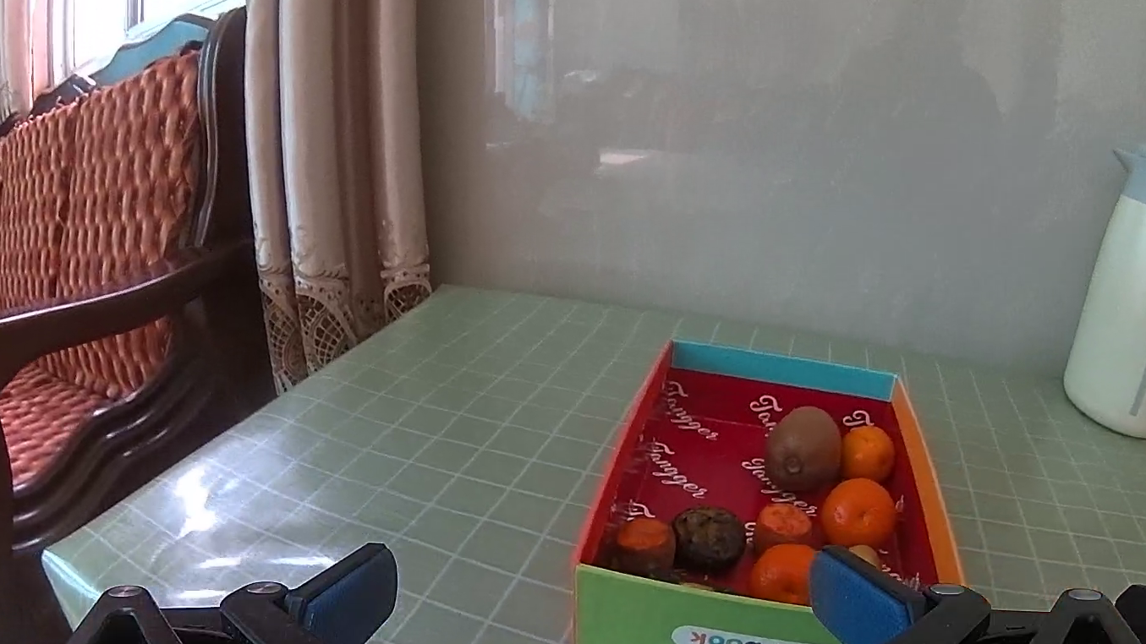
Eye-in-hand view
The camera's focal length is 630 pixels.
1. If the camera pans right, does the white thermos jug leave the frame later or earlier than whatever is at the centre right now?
later
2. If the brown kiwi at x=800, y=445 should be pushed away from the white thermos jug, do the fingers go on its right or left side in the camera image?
right
